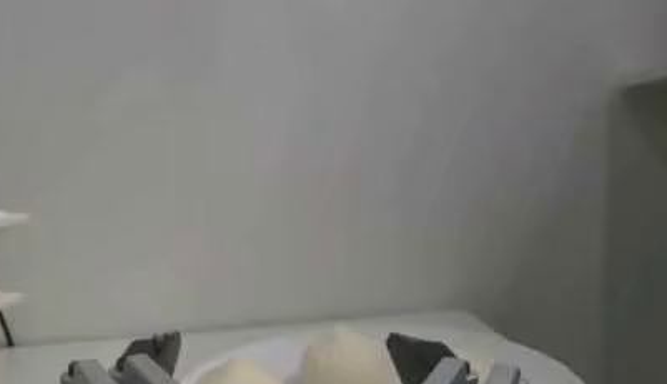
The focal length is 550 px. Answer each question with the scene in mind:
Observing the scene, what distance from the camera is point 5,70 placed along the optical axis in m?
0.620

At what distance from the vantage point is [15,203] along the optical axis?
2.124 ft

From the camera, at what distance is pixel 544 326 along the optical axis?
0.805 metres

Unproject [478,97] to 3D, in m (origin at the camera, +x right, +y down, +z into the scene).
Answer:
(0.181, -0.121, 0.745)

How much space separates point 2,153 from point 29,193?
0.058 m

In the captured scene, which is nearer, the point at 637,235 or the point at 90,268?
the point at 90,268

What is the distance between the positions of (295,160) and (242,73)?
127 mm

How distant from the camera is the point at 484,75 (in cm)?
74.3

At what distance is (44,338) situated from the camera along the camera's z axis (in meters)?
0.675

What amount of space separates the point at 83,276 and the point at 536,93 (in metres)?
0.634

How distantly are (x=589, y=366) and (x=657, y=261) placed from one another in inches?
6.81

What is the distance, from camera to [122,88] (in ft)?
2.147

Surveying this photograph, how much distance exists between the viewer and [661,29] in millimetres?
779

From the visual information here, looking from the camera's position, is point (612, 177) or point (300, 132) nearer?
point (300, 132)

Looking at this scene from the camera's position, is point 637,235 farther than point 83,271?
Yes

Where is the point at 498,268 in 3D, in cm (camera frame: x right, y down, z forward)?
(22.0, 10.5, 78.2)

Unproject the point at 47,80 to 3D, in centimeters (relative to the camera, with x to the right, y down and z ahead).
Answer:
(-34.7, -13.6, 63.4)

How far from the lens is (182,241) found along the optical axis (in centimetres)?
69.5

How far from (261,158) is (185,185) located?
10.3cm

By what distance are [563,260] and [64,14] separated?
72.0 centimetres

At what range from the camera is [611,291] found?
2.671ft
